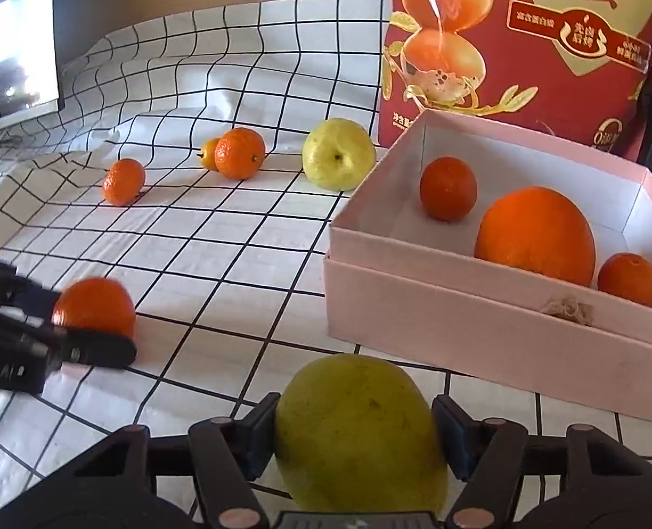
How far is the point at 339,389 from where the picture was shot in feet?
0.338

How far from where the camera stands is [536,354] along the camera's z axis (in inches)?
6.12

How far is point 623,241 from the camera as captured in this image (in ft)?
0.871

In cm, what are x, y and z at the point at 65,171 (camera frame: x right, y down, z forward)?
(-31.4, -12.0, 39.5)

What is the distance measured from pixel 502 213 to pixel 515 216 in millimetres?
10

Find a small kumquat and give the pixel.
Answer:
(210, 154)

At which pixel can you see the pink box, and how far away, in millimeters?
(512, 344), 158 millimeters

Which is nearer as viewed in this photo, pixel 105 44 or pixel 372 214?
pixel 372 214

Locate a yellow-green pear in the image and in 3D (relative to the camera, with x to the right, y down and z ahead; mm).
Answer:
[360,435], at (8, 43, 94)

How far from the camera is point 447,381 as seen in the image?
180 millimetres

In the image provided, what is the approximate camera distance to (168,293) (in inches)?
9.51

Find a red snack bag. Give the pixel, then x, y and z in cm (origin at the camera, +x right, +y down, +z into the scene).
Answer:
(523, 30), at (14.6, -18.7, 24.1)

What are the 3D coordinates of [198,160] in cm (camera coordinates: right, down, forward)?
(-13.7, -11.4, 40.5)

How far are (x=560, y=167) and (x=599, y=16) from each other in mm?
135

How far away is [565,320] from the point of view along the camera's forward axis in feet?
0.458

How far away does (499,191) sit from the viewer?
0.998 feet

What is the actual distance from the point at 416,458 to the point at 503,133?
0.274 metres

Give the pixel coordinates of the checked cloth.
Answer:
[225,248]

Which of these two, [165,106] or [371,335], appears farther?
[165,106]

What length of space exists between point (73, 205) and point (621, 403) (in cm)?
48.6

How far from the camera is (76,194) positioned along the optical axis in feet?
1.242

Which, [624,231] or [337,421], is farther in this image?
[624,231]
